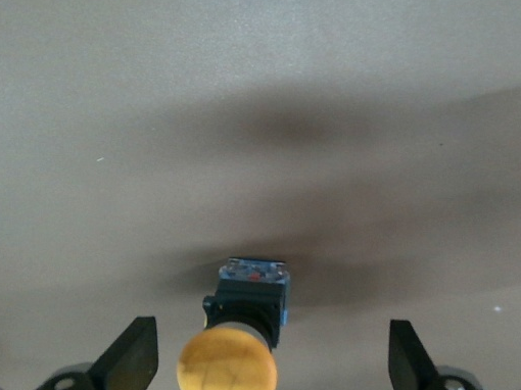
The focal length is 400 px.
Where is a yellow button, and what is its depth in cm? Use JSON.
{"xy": [226, 368], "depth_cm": 14.8}
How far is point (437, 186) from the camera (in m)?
0.21
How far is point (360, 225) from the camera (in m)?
0.22
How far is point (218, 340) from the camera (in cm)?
14.7
